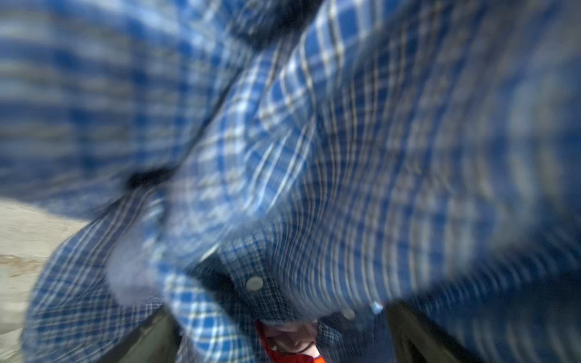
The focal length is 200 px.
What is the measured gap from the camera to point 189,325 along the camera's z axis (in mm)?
80

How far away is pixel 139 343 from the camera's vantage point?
0.065 m

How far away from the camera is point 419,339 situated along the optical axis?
0.071 meters

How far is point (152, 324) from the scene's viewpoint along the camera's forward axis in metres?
0.073

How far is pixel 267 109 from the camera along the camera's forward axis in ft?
0.179

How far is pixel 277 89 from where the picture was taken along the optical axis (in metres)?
0.053

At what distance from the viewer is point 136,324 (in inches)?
4.93
